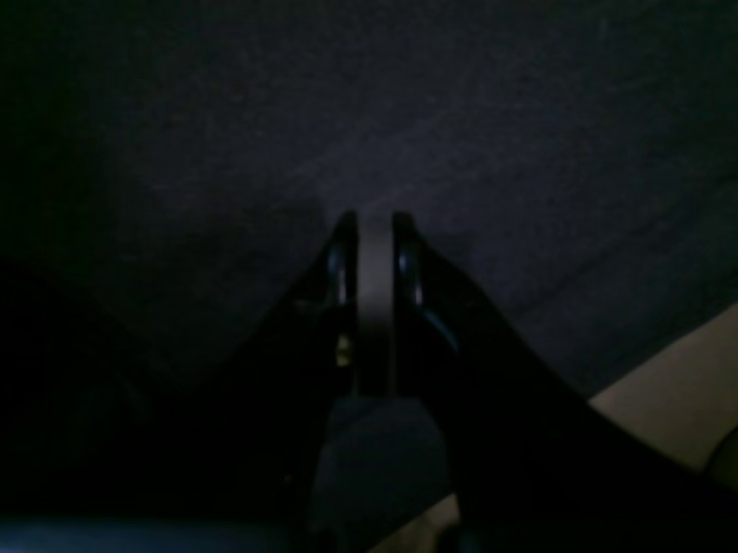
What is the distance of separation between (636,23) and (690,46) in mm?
24

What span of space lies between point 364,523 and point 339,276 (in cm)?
13.1

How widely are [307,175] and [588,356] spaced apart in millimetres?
134

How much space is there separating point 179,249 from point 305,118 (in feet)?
0.200

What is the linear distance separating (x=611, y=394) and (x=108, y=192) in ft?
0.683

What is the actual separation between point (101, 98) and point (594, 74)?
0.543 feet

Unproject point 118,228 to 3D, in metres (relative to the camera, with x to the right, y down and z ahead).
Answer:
(-0.082, -0.016, 0.141)

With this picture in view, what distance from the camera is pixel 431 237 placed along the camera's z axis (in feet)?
0.502

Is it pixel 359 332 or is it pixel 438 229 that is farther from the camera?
pixel 438 229

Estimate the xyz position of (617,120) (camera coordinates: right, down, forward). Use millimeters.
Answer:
(93, -58, 153)

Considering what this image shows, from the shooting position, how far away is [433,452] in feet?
0.559

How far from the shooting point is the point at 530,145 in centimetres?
15.1

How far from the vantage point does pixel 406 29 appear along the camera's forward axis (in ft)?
0.452

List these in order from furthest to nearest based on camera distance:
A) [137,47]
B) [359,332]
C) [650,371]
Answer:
[650,371]
[137,47]
[359,332]

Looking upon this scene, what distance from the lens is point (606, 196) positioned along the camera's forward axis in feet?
0.520

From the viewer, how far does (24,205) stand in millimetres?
136

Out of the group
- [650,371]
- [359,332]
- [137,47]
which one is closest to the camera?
[359,332]

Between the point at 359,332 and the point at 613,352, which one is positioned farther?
the point at 613,352

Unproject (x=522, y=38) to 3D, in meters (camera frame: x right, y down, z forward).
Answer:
(0.053, -0.082, 0.143)

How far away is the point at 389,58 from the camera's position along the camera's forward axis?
5.47 inches

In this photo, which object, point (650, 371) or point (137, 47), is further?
point (650, 371)

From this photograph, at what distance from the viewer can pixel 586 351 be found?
0.563ft

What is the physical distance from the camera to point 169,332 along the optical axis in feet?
0.489
